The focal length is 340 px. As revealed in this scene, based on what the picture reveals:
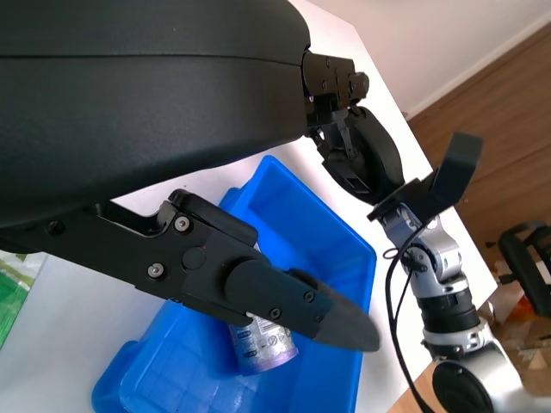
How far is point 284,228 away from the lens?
0.348 meters

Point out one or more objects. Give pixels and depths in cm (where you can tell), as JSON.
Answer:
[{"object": "tray", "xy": [337, 258], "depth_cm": 35.9}, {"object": "can", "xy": [262, 348]}]

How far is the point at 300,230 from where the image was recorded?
345mm

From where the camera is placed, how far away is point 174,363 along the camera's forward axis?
241 mm

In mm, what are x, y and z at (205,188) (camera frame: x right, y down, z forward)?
(-67, -14, 327)

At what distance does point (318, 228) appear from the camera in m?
0.339

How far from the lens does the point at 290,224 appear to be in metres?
0.342

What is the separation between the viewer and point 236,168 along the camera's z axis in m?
0.366

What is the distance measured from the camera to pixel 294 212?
0.331 metres

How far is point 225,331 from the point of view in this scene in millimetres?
274
